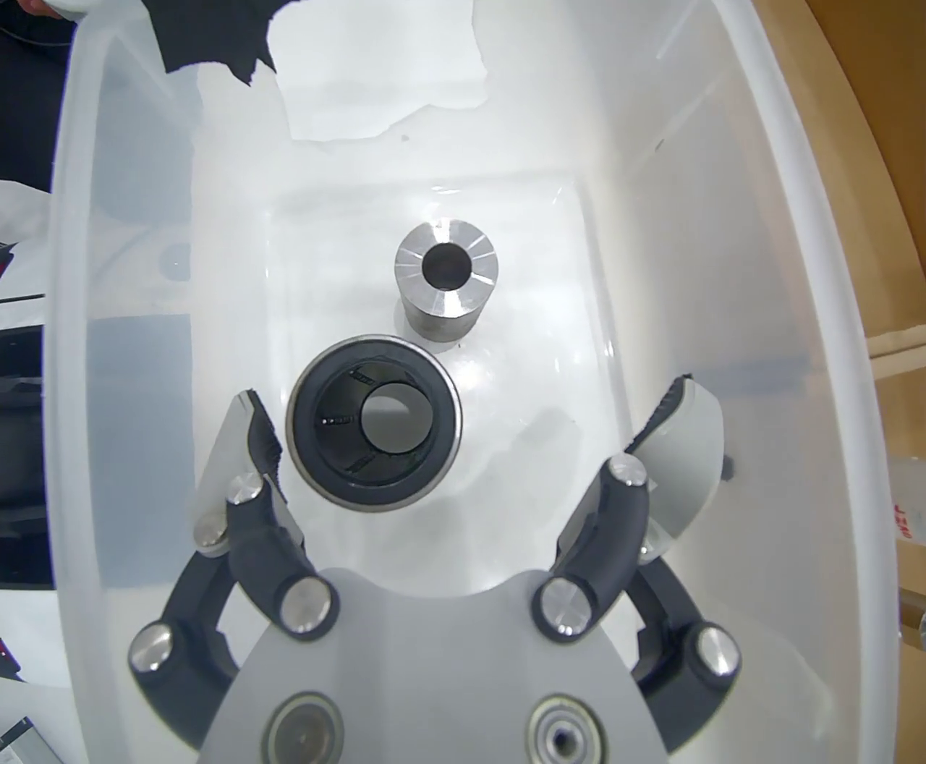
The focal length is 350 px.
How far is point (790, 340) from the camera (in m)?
0.09
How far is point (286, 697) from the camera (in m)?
0.05
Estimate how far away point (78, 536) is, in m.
0.07
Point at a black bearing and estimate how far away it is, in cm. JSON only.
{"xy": [336, 457], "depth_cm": 10.5}
